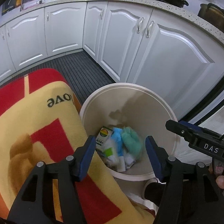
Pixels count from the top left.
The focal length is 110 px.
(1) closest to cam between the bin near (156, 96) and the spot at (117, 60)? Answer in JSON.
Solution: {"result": "bin near (156, 96)"}
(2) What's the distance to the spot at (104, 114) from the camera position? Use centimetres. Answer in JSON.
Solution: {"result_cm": 37.5}
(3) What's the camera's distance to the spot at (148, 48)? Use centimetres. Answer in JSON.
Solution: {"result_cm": 47.3}
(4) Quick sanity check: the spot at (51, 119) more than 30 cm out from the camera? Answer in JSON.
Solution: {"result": false}
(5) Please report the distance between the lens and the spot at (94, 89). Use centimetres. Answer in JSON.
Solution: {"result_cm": 87.7}
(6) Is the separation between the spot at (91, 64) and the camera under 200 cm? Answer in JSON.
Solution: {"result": true}
